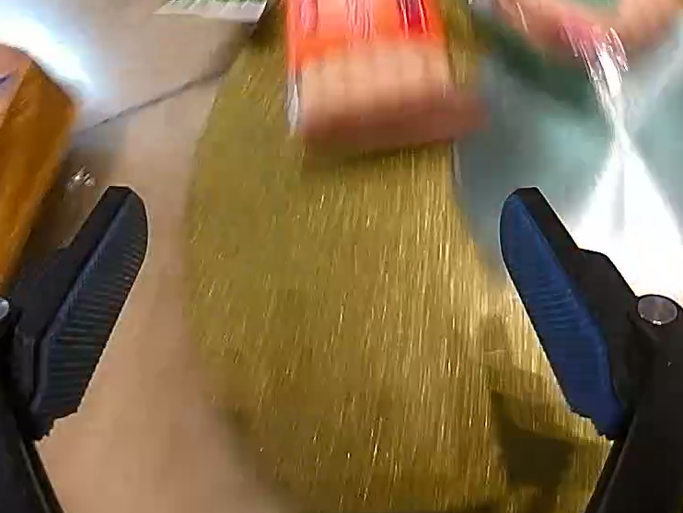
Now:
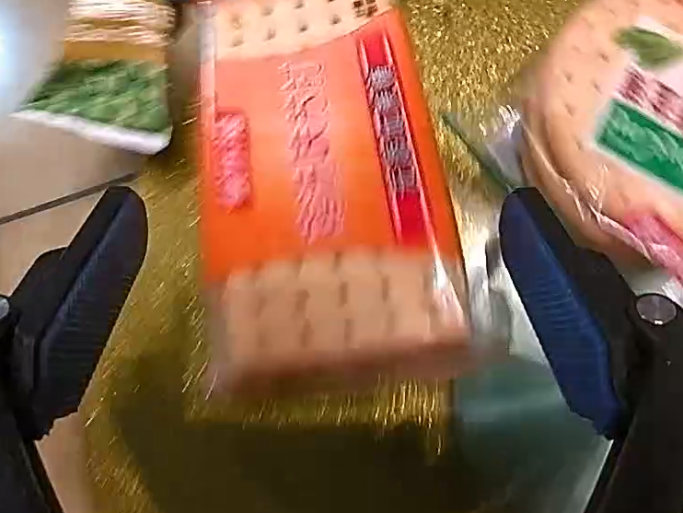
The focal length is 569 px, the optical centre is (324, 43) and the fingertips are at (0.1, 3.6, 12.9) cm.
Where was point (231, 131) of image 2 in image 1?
out of view
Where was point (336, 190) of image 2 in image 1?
[370, 15]
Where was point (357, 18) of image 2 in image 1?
out of view
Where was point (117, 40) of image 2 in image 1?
out of view
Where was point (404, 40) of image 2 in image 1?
out of view
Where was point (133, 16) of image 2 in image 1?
out of view
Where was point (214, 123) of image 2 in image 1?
out of view
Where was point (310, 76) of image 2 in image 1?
out of view
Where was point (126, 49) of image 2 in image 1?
out of view
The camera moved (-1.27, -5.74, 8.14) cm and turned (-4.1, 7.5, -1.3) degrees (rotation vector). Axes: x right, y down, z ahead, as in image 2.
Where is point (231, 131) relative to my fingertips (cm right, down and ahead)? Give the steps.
Match in image 1: out of view, so can't triangulate
Estimated depth ≈ 13.6 cm
Right of the camera = (x − centre x) × depth ÷ focal length = (231 − 324) × 13.6 ÷ 569 = -2.2 cm
Down from the camera = (y − centre y) × depth ÷ focal length = (131 − 43) × 13.6 ÷ 569 = 2.1 cm
Offset = (right, down, depth) − fingertips = (-2.2, 2.1, 13.6) − (0.1, 3.6, 12.9) = (-2.3, -1.5, 0.7) cm
Between the fingers? maybe
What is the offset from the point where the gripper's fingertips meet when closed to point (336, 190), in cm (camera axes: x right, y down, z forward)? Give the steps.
Match in image 1: (370, 15)
Lens distortion: small
Corrected for the turn = (370, 15) rotated by (4.1, -7.5, 1.3) degrees = (297, -26)
Parallax in y = -26 − 190 = -216 px
Pixels from centre = -26 − 43 = -69 px
Depth = (focal length × move down − pixels from centre × move ahead) ÷ parallax = (569 × (-5.74) − (-69) × 8.14) ÷ (-216) = (-3266.06 − (-561.66)) ÷ (-216) = -2704.4 ÷ (-216) = 12.5 cm
Right of the camera = (x − centre x) × depth ÷ focal length = (336 − 324) × 12.5 ÷ 569 = 0.3 cm
Down from the camera = (y − centre y) × depth ÷ focal length = (190 − 43) × 12.5 ÷ 569 = 3.2 cm
Offset = (right, down, depth) − fingertips = (0.3, 3.2, 12.5) − (0.1, 3.6, 12.9) = (0.2, -0.4, -0.4) cm
Between the fingers? yes
